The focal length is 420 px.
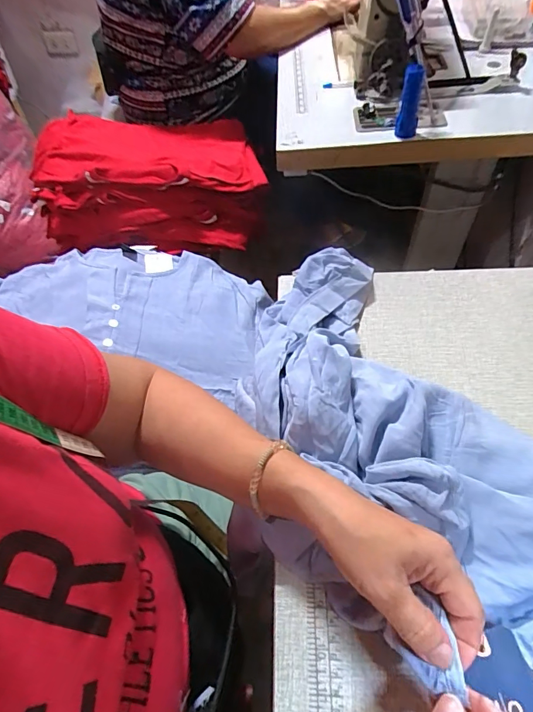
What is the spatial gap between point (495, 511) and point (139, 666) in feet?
0.929

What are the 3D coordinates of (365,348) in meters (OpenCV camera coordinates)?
(0.105, -0.008, 0.445)

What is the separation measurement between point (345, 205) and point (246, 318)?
0.808 m

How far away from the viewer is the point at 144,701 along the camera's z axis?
0.300m

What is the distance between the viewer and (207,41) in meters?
0.850

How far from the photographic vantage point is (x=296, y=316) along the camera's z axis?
0.436 m

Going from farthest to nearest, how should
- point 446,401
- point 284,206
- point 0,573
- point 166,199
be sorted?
point 284,206, point 166,199, point 446,401, point 0,573

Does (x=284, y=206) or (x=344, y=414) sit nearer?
(x=344, y=414)

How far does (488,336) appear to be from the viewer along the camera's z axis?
443mm

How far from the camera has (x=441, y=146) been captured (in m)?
0.683

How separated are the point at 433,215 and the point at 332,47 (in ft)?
1.348

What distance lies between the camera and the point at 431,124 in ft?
2.270

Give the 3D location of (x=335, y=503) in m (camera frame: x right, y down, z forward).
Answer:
(0.046, 0.097, 0.277)

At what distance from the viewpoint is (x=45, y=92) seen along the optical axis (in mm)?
1689

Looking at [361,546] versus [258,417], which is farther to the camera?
[258,417]

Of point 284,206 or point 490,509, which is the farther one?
point 284,206

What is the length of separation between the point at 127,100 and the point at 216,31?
13.40 inches

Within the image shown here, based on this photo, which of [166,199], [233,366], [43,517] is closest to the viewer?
[43,517]

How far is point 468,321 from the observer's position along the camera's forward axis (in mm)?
458

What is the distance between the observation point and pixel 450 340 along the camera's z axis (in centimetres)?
44.6

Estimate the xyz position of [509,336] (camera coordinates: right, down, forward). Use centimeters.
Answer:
(25.6, -2.0, 44.1)

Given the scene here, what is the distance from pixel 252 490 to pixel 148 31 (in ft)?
3.443

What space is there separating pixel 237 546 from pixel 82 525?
15.4 cm
